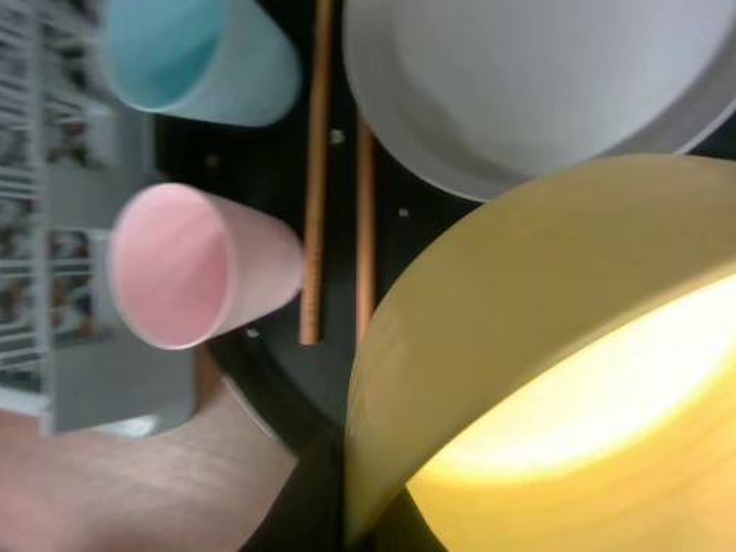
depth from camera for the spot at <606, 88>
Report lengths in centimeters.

~23.1 cm

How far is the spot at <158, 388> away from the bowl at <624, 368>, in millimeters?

~269 mm

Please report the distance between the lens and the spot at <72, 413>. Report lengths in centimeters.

~25.7 cm

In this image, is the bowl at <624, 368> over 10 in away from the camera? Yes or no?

No

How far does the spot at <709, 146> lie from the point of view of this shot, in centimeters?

~21.9 cm

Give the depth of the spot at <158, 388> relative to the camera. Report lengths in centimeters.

~30.9 cm

